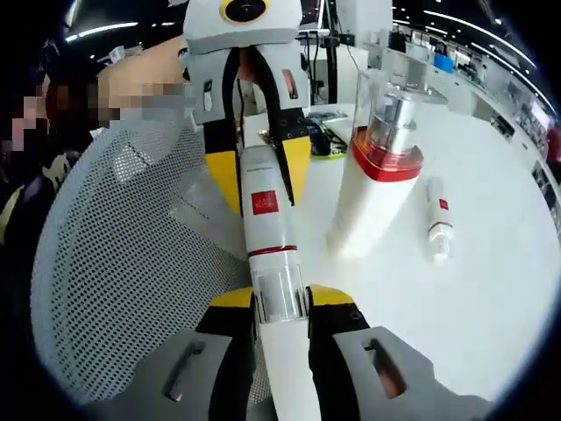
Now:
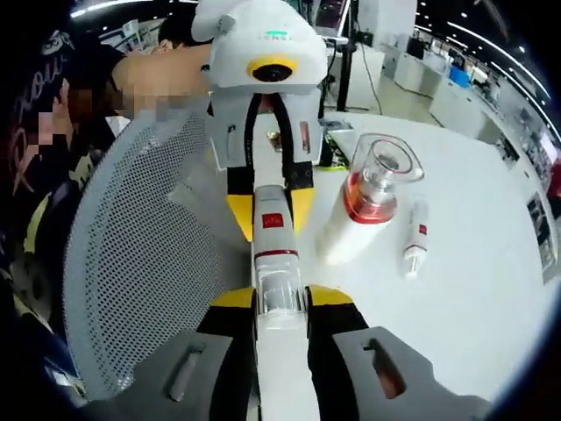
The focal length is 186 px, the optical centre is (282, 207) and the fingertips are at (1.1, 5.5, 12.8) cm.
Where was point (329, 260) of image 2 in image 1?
[342, 255]
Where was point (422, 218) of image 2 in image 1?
[440, 194]
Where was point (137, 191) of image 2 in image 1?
[117, 193]
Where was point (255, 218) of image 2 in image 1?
[243, 195]
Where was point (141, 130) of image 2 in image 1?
[121, 130]
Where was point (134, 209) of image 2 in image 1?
[114, 212]
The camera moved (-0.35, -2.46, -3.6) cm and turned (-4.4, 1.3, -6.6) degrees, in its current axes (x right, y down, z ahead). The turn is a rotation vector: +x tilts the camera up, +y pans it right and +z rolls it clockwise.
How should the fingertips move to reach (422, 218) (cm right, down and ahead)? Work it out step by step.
Match in image 1: (440, 194)
Lens distortion: too large to triangulate
Depth by eye ≈ 21.6 cm
Right of the camera ≈ 20.8 cm
Down from the camera ≈ 1.7 cm
From the fingertips = (right, down, depth) - fingertips = (20.8, 1.7, 21.6) - (1.1, 5.5, 12.8) = (19.7, -3.8, 8.8) cm
If I closed now, would that point be between the fingertips? no
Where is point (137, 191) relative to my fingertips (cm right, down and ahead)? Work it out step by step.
Match in image 1: (117, 193)
Lens distortion: too large to triangulate
Depth by eye ≈ 14.8 cm
Right of the camera ≈ -15.0 cm
Down from the camera ≈ -1.6 cm
From the fingertips = (right, down, depth) - fingertips = (-15.0, -1.6, 14.8) - (1.1, 5.5, 12.8) = (-16.1, -7.1, 2.0) cm
If I closed now, would that point be between the fingertips? no
